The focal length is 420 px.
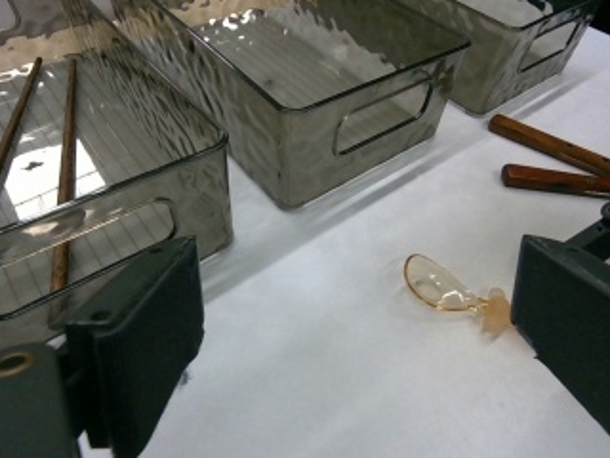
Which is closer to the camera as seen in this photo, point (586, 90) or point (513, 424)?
point (513, 424)

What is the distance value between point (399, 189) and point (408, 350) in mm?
117

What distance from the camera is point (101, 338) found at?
63 mm

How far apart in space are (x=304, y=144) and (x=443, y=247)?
107 millimetres

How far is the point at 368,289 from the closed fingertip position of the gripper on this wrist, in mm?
124

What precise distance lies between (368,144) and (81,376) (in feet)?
0.755

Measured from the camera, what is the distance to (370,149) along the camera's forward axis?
0.274 m

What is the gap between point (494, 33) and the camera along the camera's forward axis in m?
0.295

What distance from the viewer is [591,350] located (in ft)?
0.238

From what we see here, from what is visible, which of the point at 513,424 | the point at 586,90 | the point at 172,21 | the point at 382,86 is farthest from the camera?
the point at 586,90

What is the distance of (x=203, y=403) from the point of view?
0.189 meters

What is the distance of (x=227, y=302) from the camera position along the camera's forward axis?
223 millimetres

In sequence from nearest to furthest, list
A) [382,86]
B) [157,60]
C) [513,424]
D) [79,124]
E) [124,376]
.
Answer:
[124,376] → [513,424] → [382,86] → [79,124] → [157,60]

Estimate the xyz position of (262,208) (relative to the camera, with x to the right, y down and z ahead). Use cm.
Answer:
(-2.7, -1.3, 26.7)

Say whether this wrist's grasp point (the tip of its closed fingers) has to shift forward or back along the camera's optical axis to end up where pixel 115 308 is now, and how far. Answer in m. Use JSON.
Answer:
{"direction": "back", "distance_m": 0.044}

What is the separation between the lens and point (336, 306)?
22.4cm

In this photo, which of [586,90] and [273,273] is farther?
[586,90]

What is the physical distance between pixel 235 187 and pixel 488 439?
20.2cm

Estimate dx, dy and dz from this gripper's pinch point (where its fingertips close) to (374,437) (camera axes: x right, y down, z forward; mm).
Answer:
(16, 85, 69)

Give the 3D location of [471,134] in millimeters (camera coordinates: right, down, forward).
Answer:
(135, -77, 328)

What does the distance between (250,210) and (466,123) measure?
199 mm

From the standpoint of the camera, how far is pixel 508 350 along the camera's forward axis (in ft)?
0.690

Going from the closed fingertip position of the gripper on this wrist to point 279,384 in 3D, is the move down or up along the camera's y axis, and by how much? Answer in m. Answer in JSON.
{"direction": "down", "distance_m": 0.066}

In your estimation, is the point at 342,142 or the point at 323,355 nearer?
the point at 323,355

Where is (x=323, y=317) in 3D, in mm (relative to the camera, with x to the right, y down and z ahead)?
(10, 47, 219)

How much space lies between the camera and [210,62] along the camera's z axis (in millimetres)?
249

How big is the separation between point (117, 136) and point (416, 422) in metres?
0.263
